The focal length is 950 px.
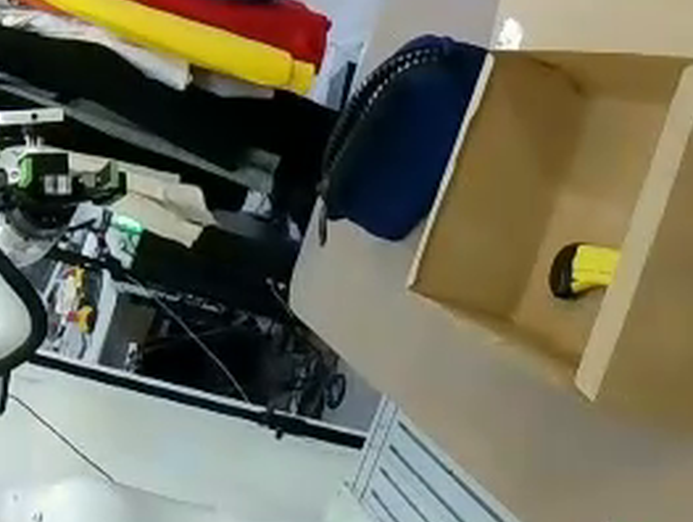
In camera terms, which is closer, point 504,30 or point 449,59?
point 504,30

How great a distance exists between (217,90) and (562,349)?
5.098 feet

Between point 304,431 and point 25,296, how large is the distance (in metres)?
0.47

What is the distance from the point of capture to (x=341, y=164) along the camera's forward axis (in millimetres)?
846

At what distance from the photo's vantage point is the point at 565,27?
57.6 cm

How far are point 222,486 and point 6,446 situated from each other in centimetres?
29.4

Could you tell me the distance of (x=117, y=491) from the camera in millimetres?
906

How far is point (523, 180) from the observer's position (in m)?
0.68

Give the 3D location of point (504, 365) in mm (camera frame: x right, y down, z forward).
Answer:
(116, 76, 692)

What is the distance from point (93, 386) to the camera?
1.25 m

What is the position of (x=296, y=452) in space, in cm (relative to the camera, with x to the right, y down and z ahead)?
(-7.0, 26.8, 132.4)

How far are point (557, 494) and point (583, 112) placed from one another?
27.6 centimetres

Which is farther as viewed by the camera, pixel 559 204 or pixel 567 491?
pixel 559 204

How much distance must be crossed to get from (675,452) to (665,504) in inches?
1.19

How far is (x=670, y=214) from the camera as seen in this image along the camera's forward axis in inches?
17.65

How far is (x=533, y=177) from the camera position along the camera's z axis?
68.2 cm

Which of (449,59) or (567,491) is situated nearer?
(567,491)

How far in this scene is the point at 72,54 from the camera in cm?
194.5

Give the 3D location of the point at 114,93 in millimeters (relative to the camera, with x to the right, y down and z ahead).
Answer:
(-496, -360, 1988)

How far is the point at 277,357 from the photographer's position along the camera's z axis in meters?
3.54

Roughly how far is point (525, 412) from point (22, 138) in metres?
0.73
